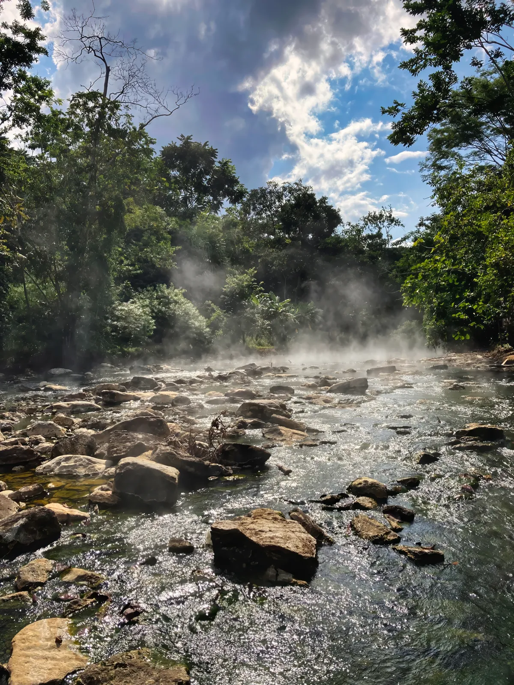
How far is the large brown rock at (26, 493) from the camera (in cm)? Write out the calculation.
Endpoints: (10, 498), (42, 486)
Actual span ≈ 37.6 cm
Span in the image = √((42 − 10)² + (498 − 486)²) = 34 px
Focal length ≈ 420 px
Distance = focal length × actual span / span in the image = 420 × 37.6 / 34 = 464.5 cm
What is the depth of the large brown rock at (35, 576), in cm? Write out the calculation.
Endpoints: (15, 585), (55, 563)
Actual span ≈ 33.1 cm
Span in the image = √((55 − 15)² + (585 − 563)²) = 46 px
Distance = focal length × actual span / span in the image = 420 × 33.1 / 46 = 302.2 cm
